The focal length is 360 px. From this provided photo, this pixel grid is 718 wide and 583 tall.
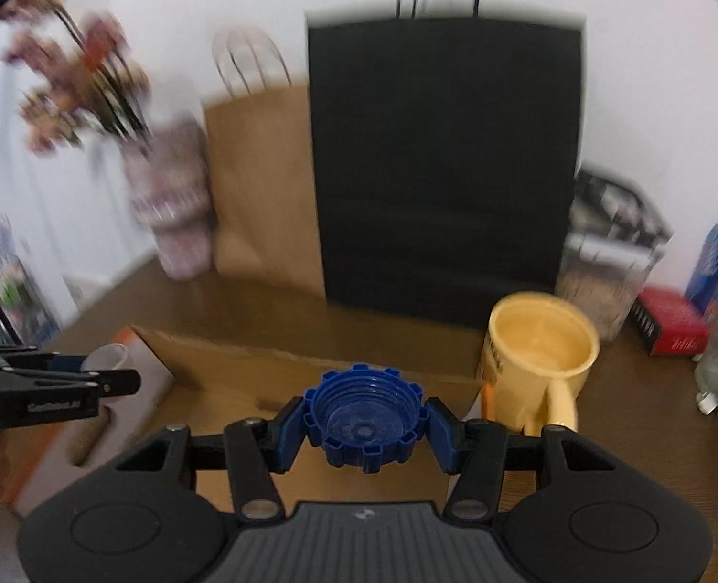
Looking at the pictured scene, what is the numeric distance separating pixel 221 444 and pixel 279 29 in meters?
0.477

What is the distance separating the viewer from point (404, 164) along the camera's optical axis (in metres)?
0.315

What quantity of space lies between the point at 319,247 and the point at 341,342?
11.1 centimetres

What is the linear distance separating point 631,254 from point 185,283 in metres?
0.587

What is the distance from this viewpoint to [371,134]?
311mm

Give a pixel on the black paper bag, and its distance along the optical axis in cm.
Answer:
(442,167), 30.2 cm

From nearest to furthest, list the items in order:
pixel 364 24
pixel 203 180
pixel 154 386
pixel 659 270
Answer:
pixel 364 24, pixel 154 386, pixel 659 270, pixel 203 180

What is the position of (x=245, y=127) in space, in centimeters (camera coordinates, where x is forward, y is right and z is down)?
(40.5, -14.4, -21.2)

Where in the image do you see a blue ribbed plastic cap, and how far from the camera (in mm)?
[364,418], 135 mm

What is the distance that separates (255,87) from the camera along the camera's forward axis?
0.376 m

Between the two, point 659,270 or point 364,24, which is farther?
point 659,270

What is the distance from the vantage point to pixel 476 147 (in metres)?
0.279

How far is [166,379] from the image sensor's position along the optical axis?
1.072ft

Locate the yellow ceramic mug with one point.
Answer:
(540, 358)

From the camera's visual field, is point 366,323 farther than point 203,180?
No

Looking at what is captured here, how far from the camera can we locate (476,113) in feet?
0.862

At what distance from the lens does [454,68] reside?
248mm

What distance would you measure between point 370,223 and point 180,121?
331 millimetres

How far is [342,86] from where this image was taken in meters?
0.294

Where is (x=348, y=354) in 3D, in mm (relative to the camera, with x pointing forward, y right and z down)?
(365, -11, 65)
